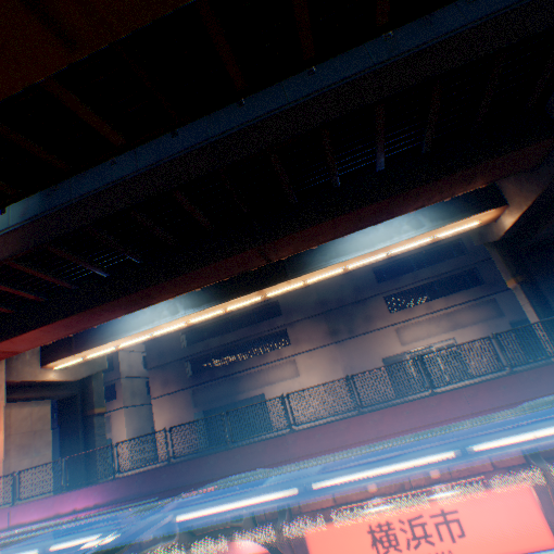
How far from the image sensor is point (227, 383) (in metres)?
34.9

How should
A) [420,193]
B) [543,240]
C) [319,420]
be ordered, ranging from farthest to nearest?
[319,420] > [543,240] > [420,193]

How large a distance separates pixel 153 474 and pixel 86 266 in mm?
8502

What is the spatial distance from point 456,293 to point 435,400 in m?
22.8

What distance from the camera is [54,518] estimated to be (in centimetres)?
1379

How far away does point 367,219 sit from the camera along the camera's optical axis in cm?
1420

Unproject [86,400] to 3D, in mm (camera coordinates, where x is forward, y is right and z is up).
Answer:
(25332, -13912, -8928)

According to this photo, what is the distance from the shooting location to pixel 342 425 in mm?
12078

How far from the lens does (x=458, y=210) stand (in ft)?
57.4

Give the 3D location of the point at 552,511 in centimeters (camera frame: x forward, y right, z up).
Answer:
(1023, 759, -644)

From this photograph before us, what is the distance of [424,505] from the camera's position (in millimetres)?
10732

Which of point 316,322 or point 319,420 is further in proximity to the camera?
point 316,322

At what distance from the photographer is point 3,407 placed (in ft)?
59.5

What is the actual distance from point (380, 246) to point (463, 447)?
13623 millimetres

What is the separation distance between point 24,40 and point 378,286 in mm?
31750

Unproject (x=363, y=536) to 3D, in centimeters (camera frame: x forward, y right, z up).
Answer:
(1092, 256, -772)

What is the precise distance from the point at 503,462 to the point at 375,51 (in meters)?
12.9

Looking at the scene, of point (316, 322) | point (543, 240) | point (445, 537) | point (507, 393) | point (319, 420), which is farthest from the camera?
point (316, 322)

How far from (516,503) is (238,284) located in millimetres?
14071

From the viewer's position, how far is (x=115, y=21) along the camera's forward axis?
4.89 m

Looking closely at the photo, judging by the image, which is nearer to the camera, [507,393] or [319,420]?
[507,393]

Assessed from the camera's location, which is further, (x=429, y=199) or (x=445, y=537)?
(x=429, y=199)

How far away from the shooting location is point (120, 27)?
4.99m
